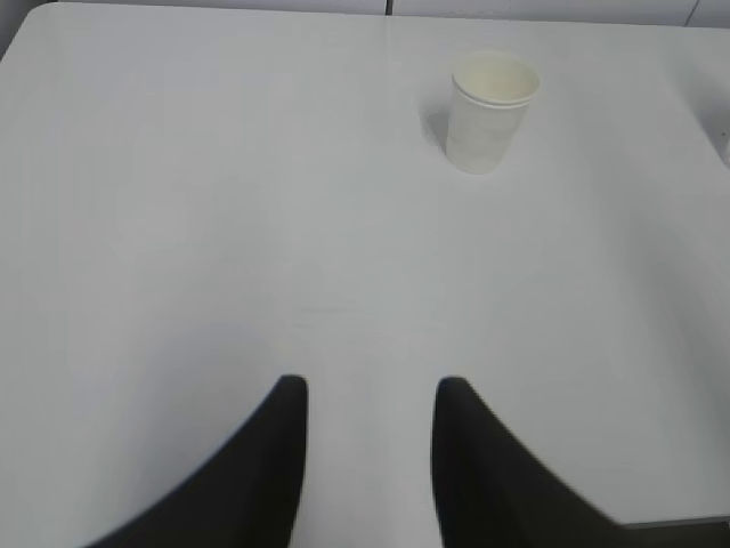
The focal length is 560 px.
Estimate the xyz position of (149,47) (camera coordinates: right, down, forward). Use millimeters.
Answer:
(-227, -219, 598)

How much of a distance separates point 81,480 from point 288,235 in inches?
8.54

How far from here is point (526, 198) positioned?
0.498m

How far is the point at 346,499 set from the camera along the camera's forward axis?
1.082 ft

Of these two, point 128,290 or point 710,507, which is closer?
point 710,507

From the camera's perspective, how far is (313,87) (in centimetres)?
57.6

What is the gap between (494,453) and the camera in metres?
0.088

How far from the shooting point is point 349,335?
399 mm

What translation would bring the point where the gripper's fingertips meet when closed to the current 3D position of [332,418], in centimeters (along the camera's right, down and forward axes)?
(-2.3, 7.3, 23.9)

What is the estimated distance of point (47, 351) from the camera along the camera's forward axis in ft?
1.228

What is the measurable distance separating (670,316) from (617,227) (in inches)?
3.56

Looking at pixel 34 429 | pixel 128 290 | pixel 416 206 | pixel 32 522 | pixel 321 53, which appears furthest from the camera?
pixel 321 53

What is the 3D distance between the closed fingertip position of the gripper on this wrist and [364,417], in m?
0.252

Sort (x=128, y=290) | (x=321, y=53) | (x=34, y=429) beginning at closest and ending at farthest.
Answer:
1. (x=34, y=429)
2. (x=128, y=290)
3. (x=321, y=53)

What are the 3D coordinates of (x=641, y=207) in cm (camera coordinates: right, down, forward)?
(24.5, -4.3, 50.0)

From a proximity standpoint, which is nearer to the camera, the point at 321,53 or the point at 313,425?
the point at 313,425

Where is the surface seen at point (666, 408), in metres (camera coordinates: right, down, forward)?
(0.203, 0.103, 0.381)

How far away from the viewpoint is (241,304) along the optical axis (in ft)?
1.340

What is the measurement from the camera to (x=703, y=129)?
57.8 cm

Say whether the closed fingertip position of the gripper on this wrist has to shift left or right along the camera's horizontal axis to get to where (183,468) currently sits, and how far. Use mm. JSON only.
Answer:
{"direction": "left", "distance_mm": 110}

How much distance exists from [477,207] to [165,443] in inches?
11.99

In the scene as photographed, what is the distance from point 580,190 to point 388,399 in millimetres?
274

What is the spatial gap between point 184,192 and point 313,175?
0.110 metres

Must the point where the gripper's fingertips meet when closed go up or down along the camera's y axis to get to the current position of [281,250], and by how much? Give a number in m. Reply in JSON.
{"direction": "up", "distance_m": 0.035}

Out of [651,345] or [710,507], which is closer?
[710,507]

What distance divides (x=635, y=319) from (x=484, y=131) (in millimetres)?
188

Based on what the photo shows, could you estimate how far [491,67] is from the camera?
486 millimetres
